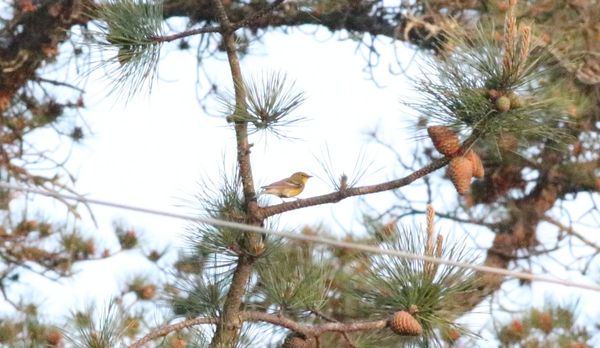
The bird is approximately 0.05 m in width.
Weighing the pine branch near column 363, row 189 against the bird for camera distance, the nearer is the pine branch.
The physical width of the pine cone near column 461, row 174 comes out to 0.05 m.
